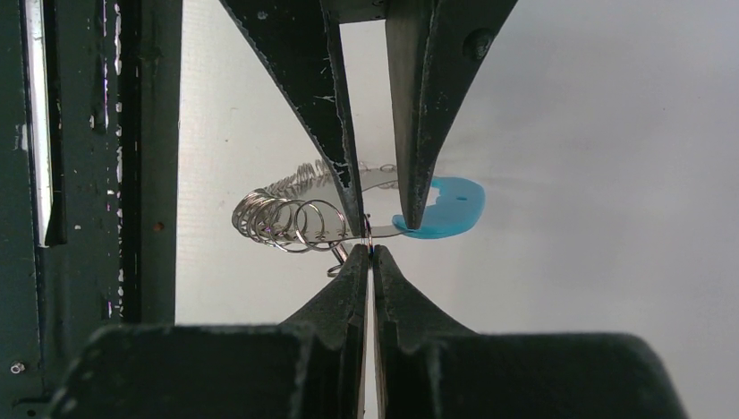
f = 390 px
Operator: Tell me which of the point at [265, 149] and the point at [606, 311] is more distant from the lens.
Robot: The point at [606, 311].
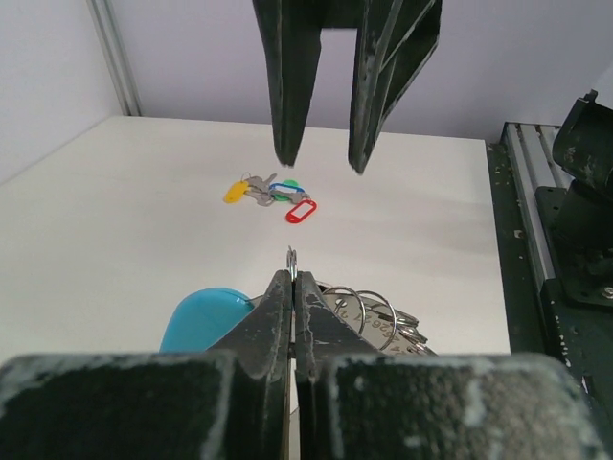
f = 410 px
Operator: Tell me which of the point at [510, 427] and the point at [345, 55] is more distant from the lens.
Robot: The point at [345, 55].
